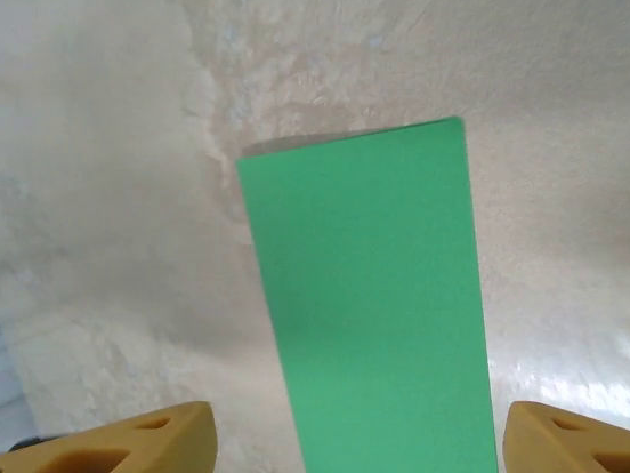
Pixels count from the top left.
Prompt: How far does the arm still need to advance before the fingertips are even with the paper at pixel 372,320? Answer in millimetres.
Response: 74 mm

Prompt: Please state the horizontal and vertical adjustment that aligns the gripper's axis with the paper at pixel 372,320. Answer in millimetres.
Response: right: 4 mm, down: 25 mm

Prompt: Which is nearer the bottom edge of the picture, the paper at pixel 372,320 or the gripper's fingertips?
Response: the gripper's fingertips

